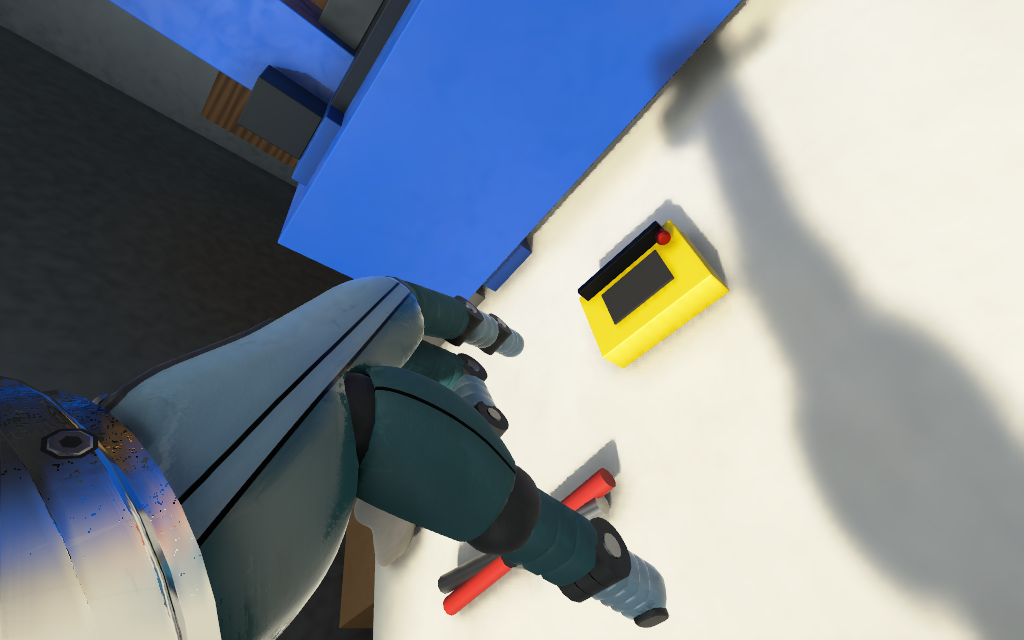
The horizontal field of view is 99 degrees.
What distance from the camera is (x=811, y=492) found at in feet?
1.07

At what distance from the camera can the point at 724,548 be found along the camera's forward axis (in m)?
0.36

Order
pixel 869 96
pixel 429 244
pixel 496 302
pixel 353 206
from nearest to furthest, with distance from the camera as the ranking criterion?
pixel 869 96 < pixel 353 206 < pixel 429 244 < pixel 496 302

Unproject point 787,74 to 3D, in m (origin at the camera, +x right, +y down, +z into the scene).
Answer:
(0.308, -0.275, 0.494)

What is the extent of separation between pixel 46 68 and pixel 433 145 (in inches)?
138.93

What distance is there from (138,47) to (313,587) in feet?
12.88

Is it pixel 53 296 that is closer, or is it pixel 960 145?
pixel 960 145

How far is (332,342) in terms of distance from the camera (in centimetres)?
8.2

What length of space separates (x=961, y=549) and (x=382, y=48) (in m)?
0.71

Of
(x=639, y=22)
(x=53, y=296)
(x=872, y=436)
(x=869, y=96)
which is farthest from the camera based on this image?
(x=53, y=296)

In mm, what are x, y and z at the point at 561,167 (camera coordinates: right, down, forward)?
(67, -208, 601)

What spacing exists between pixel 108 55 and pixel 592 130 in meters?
3.67

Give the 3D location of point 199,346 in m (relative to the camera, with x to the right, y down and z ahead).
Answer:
(-1.453, 0.123, 2.054)

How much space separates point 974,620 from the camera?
248 mm

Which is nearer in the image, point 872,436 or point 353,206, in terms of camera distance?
point 872,436

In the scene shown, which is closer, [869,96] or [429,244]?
[869,96]

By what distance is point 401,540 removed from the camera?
26.11 inches

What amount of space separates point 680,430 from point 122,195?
302.2 cm

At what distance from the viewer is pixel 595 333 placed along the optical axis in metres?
0.51

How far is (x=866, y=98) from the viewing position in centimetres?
41.5

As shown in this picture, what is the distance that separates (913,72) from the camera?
15.42 inches

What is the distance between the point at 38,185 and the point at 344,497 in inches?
118.72

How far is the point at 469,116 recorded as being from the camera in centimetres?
53.4
